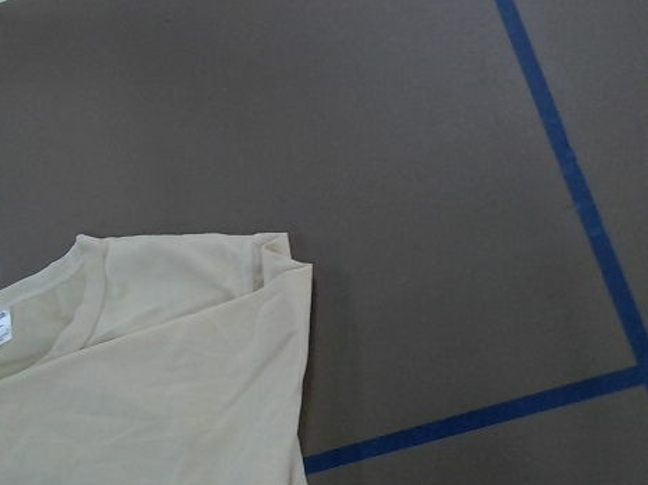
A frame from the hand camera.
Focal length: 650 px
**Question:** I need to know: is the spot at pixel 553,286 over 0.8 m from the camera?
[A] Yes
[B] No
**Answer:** [B]

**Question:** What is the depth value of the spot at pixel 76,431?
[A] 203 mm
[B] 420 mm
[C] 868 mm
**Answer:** [B]

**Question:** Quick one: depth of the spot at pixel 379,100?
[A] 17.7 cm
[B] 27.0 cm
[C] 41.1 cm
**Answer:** [C]

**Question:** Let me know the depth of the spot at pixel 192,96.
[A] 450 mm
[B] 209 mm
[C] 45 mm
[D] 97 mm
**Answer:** [A]

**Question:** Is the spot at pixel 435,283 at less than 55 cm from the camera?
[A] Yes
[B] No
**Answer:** [A]

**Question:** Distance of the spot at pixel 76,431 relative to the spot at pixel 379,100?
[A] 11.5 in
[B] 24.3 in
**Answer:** [A]

